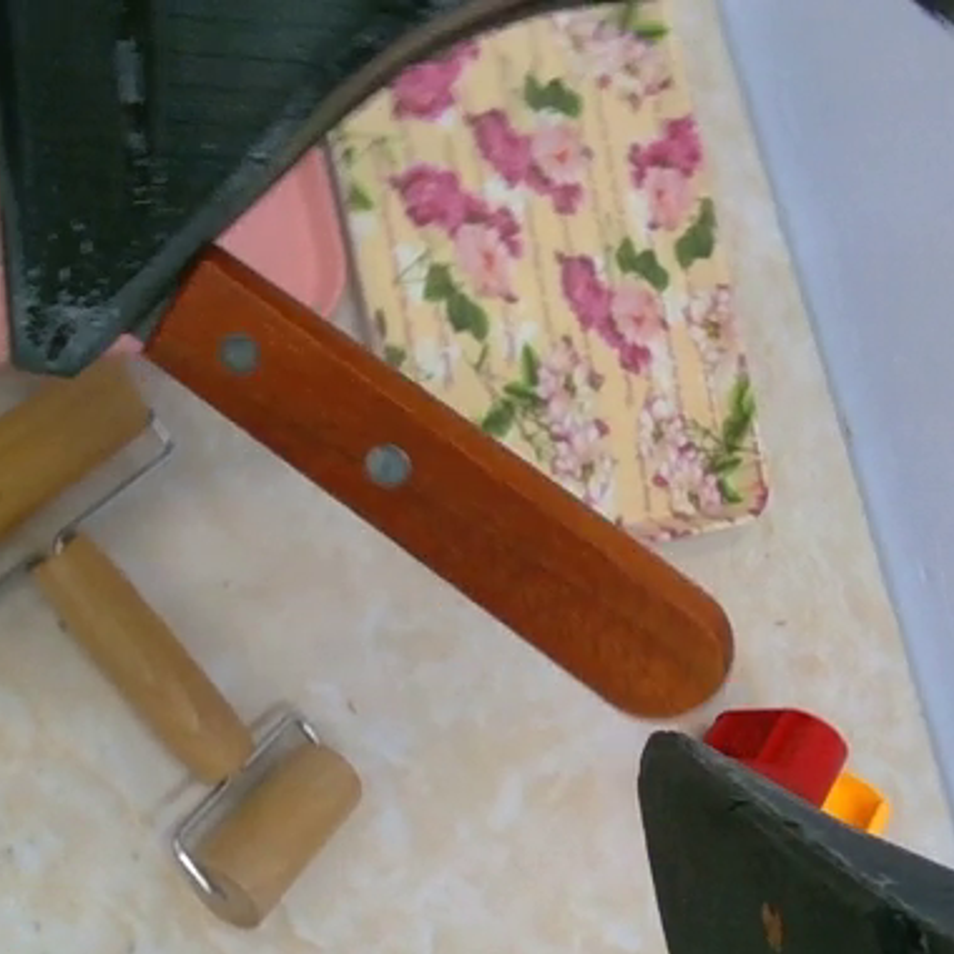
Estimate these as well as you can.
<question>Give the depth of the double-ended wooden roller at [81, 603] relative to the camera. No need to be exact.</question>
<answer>Roughly 33 centimetres.</answer>
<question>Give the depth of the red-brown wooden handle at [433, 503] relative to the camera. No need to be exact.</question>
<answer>Roughly 18 centimetres.</answer>
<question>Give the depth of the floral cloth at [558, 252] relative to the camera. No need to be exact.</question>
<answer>Roughly 48 centimetres.</answer>
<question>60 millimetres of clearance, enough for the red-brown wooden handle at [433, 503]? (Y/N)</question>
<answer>Y</answer>
